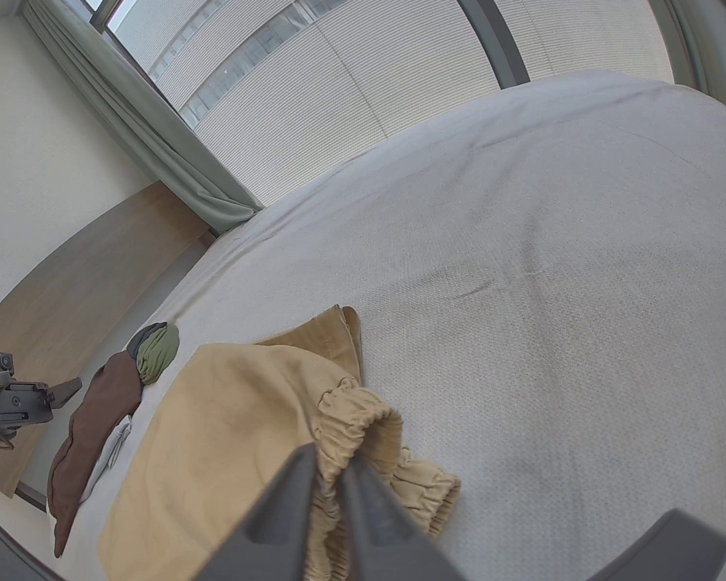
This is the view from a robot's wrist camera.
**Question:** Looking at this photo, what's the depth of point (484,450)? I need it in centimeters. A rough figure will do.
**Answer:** 9 cm

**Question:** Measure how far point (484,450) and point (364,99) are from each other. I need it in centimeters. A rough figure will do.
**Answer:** 127 cm

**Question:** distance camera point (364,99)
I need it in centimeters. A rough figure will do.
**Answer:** 98 cm

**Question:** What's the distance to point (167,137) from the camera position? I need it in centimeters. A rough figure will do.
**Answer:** 88 cm

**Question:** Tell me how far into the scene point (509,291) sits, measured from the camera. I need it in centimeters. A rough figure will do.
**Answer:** 14 cm

